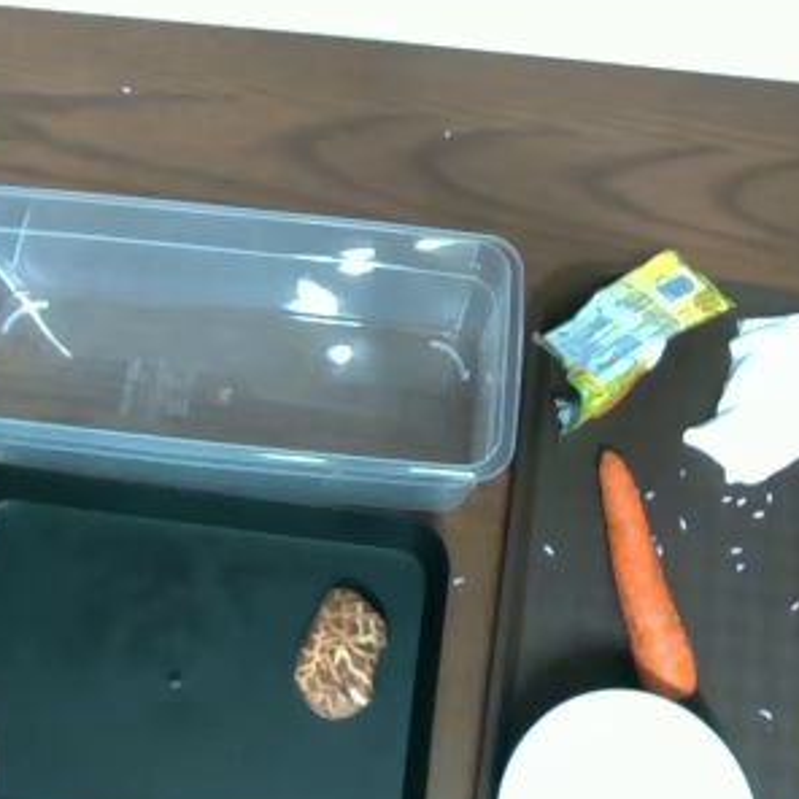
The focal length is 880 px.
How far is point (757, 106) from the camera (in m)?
0.616
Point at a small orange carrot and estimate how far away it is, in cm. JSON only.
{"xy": [662, 654], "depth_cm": 44.3}
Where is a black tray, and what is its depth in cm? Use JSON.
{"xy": [112, 600], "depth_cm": 46.9}
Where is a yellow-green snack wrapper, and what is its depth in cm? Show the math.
Location: (662, 300)
Opposite edges: (595, 298), (649, 369)
Size in the image = sqrt((649 - 595)**2 + (369 - 298)**2) = 89 px
True size ~ 5.2 cm
Distance from the camera = focal length * true size / size in the image = 880 * 5.2 / 89 = 51.4 cm
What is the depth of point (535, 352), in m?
0.532
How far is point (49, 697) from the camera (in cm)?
45.0
